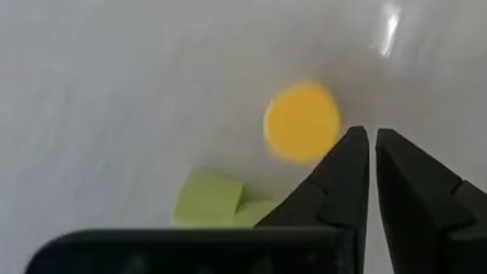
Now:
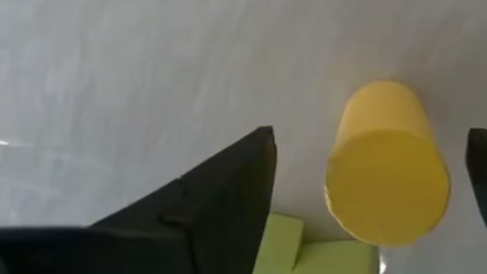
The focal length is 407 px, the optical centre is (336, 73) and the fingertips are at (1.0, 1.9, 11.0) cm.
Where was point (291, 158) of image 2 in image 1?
[234, 135]
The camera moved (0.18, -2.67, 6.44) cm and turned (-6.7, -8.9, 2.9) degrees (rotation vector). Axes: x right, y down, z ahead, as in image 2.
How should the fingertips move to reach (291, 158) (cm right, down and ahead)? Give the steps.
In image 1: (234, 135)
Lens distortion: small
With the camera's turn undone = (234, 135) rotated by (6.7, 8.9, -2.9) degrees = (302, 89)
Shift in y = 89 - 158 = -69 px
Pixels from centre = 89 - 73 = 16 px
Depth = (focal length * move down - pixels from centre * move ahead) / shift = (407 * (-2.67) - 16 * 6.44) / (-69) = (-1086.69 - 103.04) / (-69) = -1189.73 / (-69) = 17.2 cm
Right of the camera = (x - centre x) * depth / focal length = (291 - 336) * 17.2 / 407 = -1.9 cm
Down from the camera = (y - centre y) * depth / focal length = (158 - 73) * 17.2 / 407 = 3.6 cm
Offset = (right, down, depth) - fingertips = (-1.9, 3.6, 17.2) - (1.0, 1.9, 11.0) = (-2.9, 1.7, 6.2) cm
Between the fingers? no
